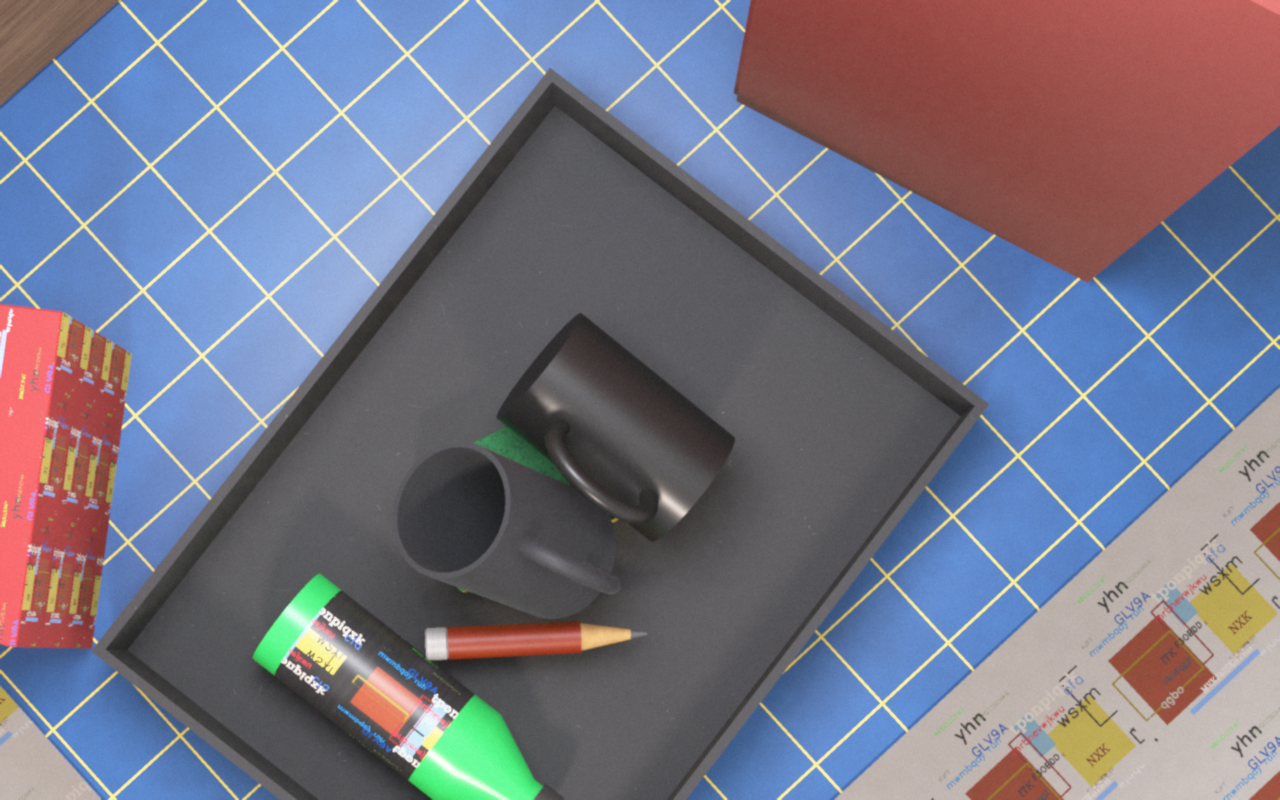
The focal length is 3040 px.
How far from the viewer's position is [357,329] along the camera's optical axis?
64.62 inches

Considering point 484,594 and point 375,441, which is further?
point 375,441

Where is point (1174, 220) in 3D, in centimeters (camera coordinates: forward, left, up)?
(172.2, -30.3, 10.2)

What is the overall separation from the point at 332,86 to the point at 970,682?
0.949 meters

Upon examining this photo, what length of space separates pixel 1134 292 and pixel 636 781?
0.393m

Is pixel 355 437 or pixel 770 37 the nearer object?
pixel 770 37

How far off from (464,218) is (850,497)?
0.268 meters

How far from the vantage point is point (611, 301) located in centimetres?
171.4

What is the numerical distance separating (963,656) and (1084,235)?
0.257 m

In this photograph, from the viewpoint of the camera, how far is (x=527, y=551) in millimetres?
1544

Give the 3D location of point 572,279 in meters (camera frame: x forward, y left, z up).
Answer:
(1.715, 0.038, 0.068)

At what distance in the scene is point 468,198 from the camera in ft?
5.489

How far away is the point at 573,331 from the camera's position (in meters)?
1.604

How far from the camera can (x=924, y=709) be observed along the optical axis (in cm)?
169.8

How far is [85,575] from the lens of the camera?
165.2cm

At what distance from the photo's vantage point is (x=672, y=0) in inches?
68.17

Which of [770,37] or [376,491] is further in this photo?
[376,491]
